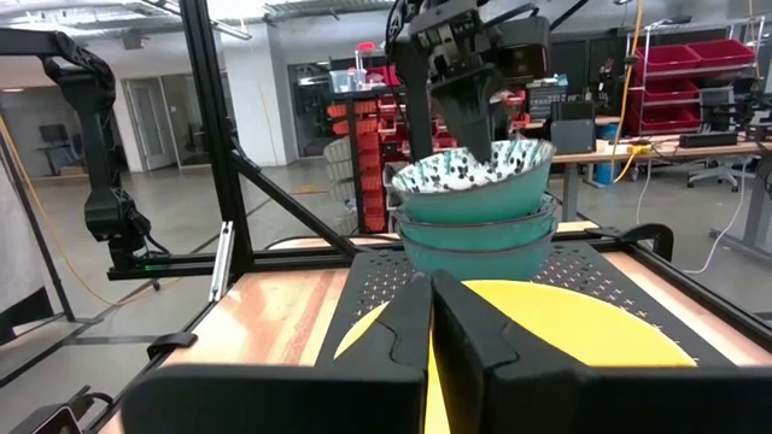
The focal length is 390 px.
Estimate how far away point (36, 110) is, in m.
4.479
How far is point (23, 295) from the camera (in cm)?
215.1
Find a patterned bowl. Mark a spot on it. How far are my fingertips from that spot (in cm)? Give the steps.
Where the fingertips would meet: pixel (425, 283), depth ≈ 10.9 cm
Patterned bowl: pixel (508, 234), depth ≈ 29.4 cm
Forward = object depth - fingertip depth = 29.4 - 10.9 = 18.5 cm
Right of the fingertips ≈ 8.1 cm
Down from the fingertips ≈ -0.6 cm
Total distance = sqrt(forward^2 + right^2 + down^2) = sqrt(18.5^2 + 8.1^2 + (-0.6)^2) = 20.2 cm
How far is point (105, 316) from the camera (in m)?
2.383
